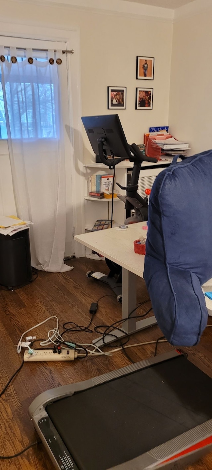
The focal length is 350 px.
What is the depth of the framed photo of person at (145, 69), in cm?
353.3
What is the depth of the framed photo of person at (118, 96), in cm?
343.4
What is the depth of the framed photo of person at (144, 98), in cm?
361.5
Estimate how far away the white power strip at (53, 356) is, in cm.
205.9
